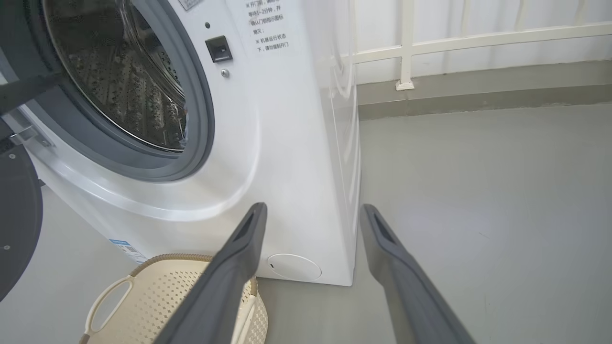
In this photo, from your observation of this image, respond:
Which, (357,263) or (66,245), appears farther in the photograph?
(66,245)

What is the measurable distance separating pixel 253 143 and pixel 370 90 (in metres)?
0.89

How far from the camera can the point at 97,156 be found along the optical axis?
1.227ft

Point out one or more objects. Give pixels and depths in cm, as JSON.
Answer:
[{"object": "white railing", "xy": [406, 48], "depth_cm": 88.7}, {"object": "basket", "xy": [172, 258], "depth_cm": 45.1}]

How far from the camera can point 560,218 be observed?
479mm

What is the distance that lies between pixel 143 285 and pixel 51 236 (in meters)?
0.76

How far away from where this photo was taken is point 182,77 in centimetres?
24.6

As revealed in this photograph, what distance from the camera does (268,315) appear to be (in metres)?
0.45

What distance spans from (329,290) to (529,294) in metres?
0.35

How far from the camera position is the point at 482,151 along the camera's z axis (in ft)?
2.32

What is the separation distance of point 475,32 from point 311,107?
1.01 metres

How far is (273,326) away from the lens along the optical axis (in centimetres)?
43.4

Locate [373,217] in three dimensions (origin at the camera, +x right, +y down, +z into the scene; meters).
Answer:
(0.025, 0.017, 0.086)

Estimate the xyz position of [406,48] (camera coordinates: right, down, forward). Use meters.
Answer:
(0.386, -0.478, 0.889)

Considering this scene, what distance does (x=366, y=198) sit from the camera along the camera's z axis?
25.40 inches

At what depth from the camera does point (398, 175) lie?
69.7cm

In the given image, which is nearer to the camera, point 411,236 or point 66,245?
point 411,236

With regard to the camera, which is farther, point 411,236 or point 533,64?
point 533,64
